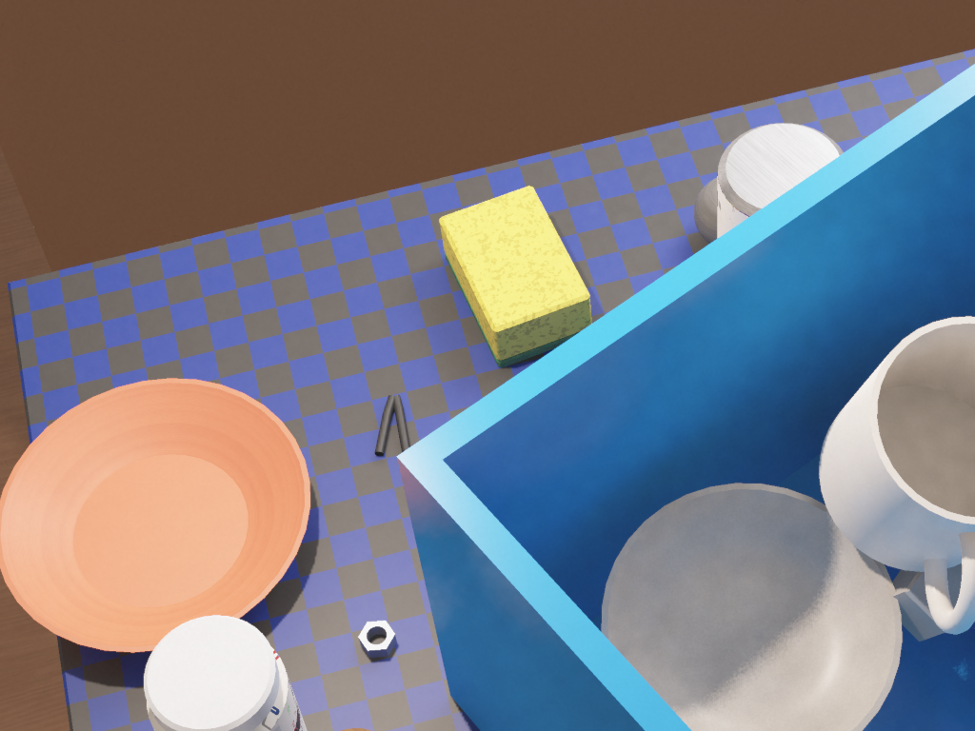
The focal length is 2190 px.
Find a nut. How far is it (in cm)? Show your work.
Position in the image: (375, 630)
Opposite edges: (366, 623), (388, 654)
Size in pixels = √((388 - 366)² + (654 - 623)²) = 38 px
True size ≈ 2.0 cm
Depth = focal length · true size / size in pixels = 2190 · 2.0 / 38 = 115.3 cm
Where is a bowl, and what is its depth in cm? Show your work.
Position in the image: (754, 613)
Opposite edges: (602, 607), (899, 607)
Size in pixels = 899 - 602 = 297 px
True size ≈ 13.4 cm
Depth = focal length · true size / size in pixels = 2190 · 13.4 / 297 = 98.8 cm
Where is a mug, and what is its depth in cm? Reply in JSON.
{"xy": [924, 459], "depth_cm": 99.9}
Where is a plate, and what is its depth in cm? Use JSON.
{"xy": [152, 512], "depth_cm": 115.8}
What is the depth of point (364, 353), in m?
1.210
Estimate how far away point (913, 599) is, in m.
0.982
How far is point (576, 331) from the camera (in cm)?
119.5
